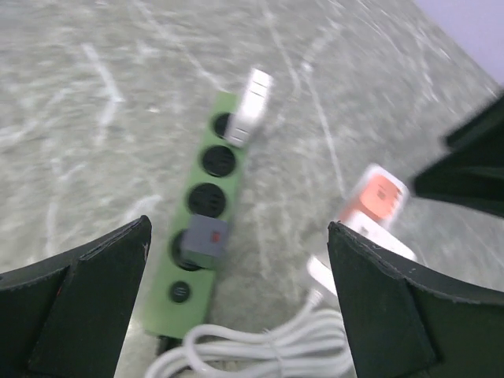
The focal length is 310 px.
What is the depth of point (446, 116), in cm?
46.8
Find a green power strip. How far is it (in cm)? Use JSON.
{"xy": [177, 302], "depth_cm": 22.7}
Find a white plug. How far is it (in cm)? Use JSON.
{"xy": [247, 117], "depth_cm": 26.1}
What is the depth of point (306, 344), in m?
0.232
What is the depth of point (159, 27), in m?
0.411
